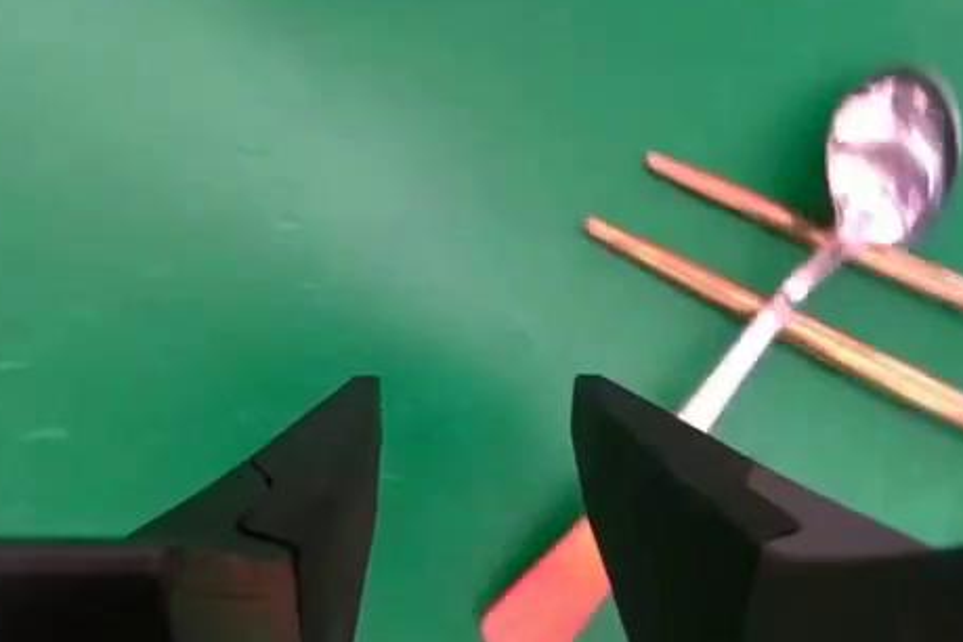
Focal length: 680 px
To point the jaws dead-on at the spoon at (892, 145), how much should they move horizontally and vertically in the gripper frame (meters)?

right: 0.096, up: 0.032

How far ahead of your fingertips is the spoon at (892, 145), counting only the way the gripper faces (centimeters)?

5.7

